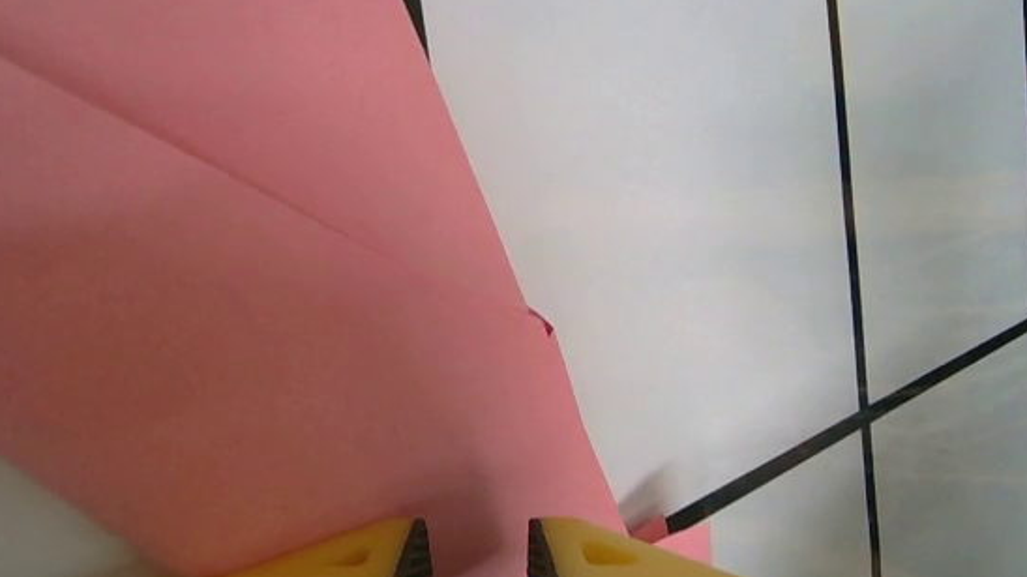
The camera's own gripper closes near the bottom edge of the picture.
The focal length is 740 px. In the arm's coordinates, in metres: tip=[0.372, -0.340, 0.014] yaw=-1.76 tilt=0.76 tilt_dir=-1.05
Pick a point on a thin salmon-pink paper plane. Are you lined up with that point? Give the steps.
Thin salmon-pink paper plane: at (192, 266)
Where the gripper would land, going straight down: (459, 541)
Offset right in the image ~ -0.034 m
Offset up in the image ~ 0.035 m
Image right, in the arm's axes = (cos(yaw), sin(yaw)) = (cos(-1.76), sin(-1.76)) = (-0.188, -0.982)
Image up, in the arm's axes = (-sin(yaw), cos(yaw)) = (0.982, -0.188)
Move = offset right * image right + offset up * image up = -0.034 * (-0.188, -0.982) + 0.035 * (0.982, -0.188) = (0.041, 0.027) m
Goal = tip + move = (0.372, -0.340) + (0.041, 0.027) = (0.413, -0.313) m
Distance to move = sqrt(0.041**2 + 0.027**2) = 0.049 m
Lined up (within 0.02 m)? 0.049 >= 0.02, so no
